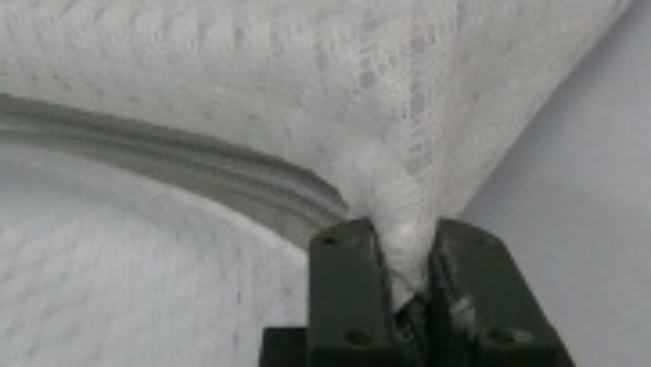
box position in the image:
not found
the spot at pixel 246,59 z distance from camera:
122 mm
